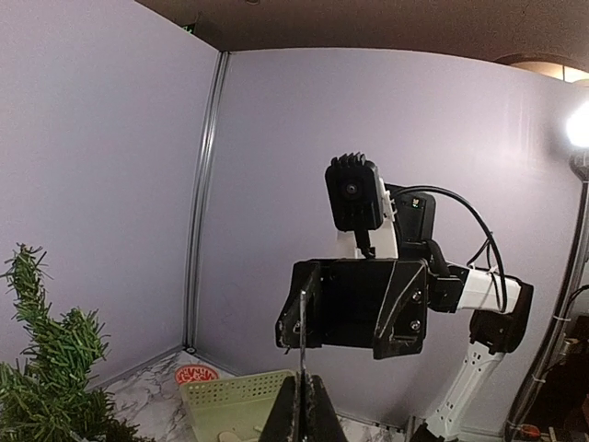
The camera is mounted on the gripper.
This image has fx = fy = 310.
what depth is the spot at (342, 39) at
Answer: 2269 mm
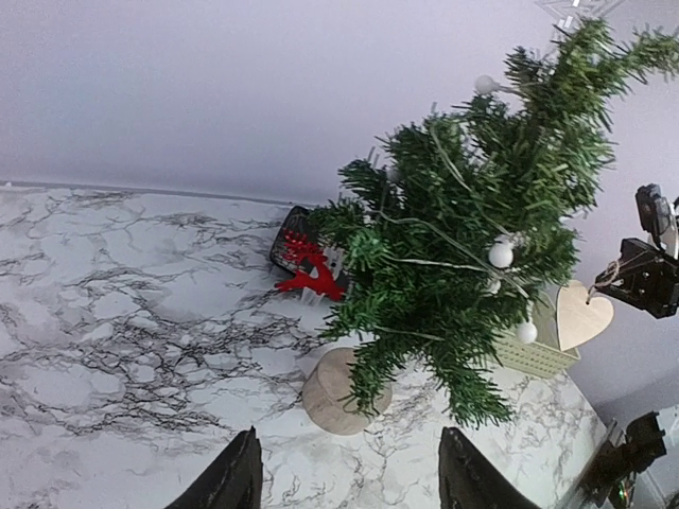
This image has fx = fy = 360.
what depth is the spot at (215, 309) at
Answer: 433 mm
